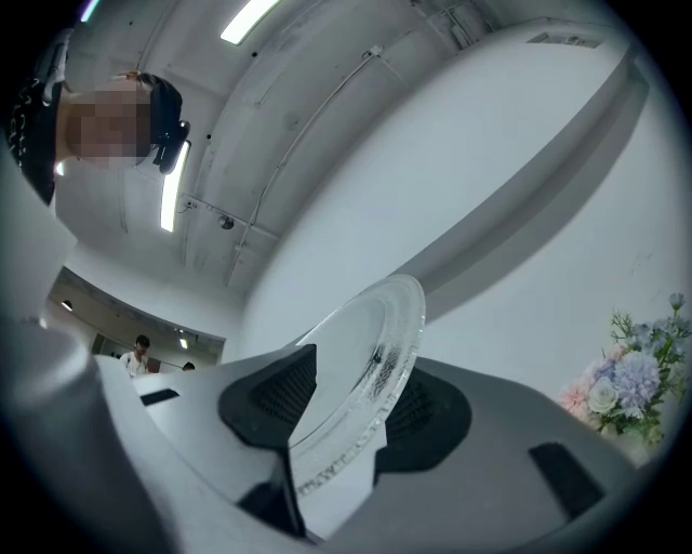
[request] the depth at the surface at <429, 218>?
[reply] 49.1cm
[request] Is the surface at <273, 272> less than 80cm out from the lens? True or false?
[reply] False
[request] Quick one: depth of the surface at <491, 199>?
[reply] 35.7cm
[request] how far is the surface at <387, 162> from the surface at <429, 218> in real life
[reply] 56.1cm
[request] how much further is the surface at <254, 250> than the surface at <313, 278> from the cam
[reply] 138.2cm
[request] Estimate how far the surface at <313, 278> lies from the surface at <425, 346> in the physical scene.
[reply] 69.8cm
